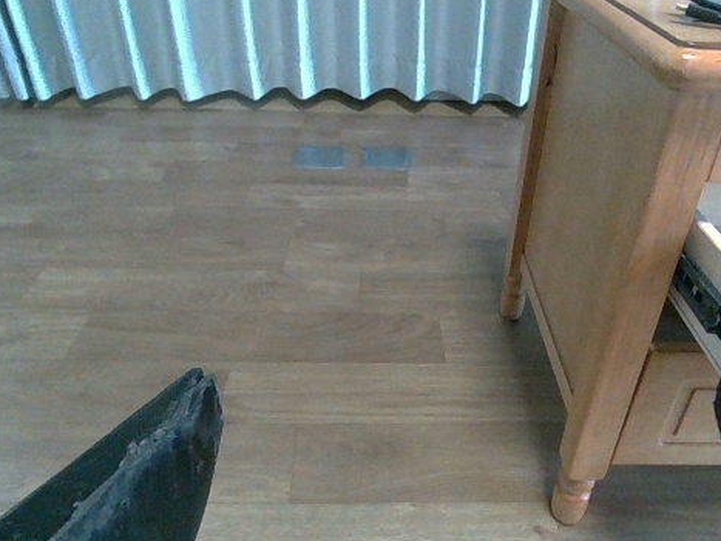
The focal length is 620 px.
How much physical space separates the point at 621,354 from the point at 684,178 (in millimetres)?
163

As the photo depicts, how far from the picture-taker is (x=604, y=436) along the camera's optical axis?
556 mm

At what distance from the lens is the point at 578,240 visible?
0.603 meters

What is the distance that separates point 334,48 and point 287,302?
3.411ft

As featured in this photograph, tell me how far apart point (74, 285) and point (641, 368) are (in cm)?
92.1

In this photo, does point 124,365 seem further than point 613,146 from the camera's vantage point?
Yes

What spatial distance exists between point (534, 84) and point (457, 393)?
1.362 feet

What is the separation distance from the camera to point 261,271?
1104 millimetres

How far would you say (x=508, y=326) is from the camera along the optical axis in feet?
3.119

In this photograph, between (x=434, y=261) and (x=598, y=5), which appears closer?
(x=598, y=5)

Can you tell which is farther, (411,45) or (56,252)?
(411,45)

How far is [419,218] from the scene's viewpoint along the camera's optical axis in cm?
126.4

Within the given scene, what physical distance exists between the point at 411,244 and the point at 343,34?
86.8 centimetres

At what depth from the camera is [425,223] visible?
4.080 ft

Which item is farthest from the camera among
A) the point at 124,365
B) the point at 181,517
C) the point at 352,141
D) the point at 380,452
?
the point at 352,141

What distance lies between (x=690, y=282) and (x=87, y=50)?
1.788m

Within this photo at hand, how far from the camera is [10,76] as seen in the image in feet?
5.885

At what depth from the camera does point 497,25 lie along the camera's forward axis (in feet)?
5.667

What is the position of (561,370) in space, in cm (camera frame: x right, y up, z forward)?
(22.2, -11.0, 66.6)

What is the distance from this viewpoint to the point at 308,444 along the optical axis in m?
0.763

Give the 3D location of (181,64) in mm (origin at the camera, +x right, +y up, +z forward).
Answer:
(-503, 582, 1769)

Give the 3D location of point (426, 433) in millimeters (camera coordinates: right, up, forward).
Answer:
(84, -205, 773)

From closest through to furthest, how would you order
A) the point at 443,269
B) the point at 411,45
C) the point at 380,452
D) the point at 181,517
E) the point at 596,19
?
the point at 181,517 < the point at 596,19 < the point at 380,452 < the point at 443,269 < the point at 411,45
